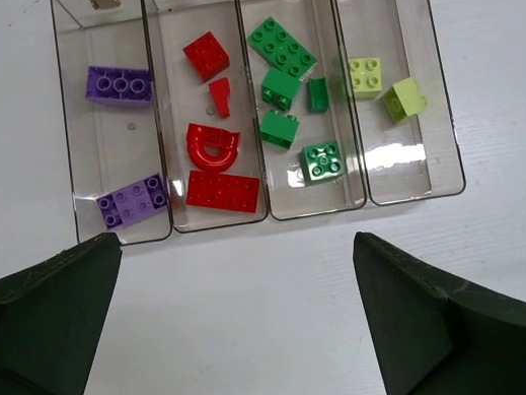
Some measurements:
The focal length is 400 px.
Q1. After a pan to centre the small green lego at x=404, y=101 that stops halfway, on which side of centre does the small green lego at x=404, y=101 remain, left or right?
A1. right

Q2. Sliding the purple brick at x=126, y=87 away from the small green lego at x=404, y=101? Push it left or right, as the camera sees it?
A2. left

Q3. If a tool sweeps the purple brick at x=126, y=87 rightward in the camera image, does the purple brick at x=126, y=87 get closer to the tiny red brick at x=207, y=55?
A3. yes

